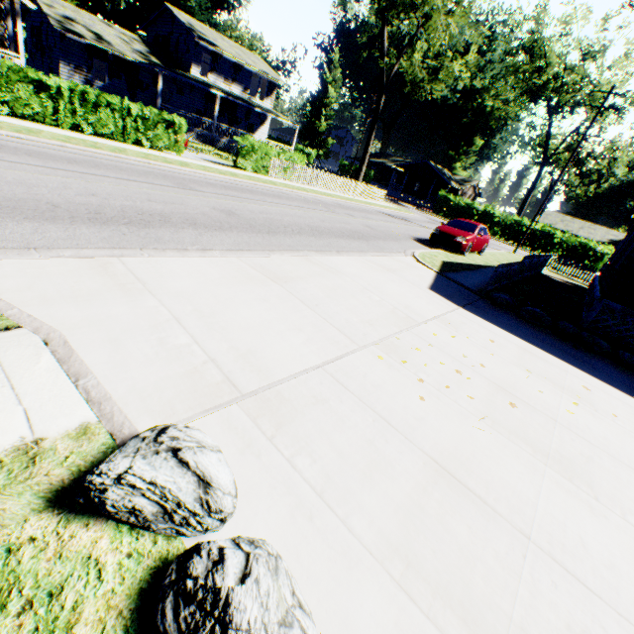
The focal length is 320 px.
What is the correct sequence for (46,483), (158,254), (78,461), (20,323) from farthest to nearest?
1. (158,254)
2. (20,323)
3. (78,461)
4. (46,483)

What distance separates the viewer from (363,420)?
11.0 ft

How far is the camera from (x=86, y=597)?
1.60m

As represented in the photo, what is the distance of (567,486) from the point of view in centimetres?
341

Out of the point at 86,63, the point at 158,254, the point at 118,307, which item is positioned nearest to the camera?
the point at 118,307

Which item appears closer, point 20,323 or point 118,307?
point 20,323

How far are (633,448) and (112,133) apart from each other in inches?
794

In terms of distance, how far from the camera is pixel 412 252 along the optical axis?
13.0 meters

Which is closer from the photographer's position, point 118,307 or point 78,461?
point 78,461

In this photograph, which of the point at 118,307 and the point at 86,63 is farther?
the point at 86,63

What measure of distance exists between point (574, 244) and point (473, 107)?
4274 centimetres

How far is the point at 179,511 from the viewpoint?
1.89 m

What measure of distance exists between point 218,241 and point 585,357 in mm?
9078

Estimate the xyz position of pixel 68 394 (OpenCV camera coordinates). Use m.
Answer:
(-1.93, 0.61, 2.47)

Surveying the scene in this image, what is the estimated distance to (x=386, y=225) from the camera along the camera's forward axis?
18.2 meters

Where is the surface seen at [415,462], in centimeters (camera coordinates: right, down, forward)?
(95, 140, 306)

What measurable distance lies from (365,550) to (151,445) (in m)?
1.62

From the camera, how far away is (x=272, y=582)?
1.58m

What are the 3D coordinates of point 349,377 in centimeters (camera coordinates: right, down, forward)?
(40, 76, 395)

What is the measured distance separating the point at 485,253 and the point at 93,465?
22.5 metres

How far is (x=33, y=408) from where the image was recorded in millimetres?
2283

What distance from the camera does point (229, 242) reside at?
7039 mm

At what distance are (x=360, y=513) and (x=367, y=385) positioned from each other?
165 centimetres
